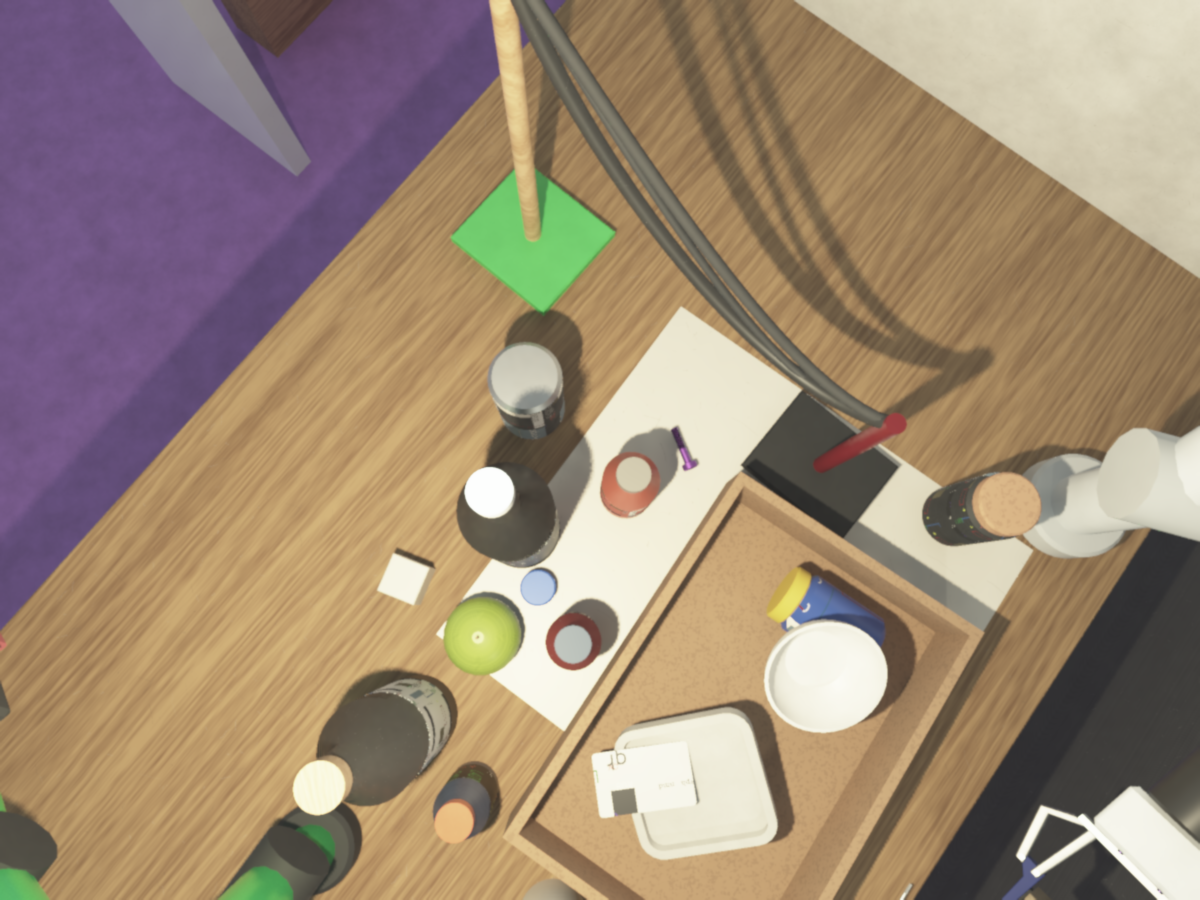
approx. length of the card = 8.5 cm.
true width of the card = 5.5 cm.
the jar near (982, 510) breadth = 5.7 cm.
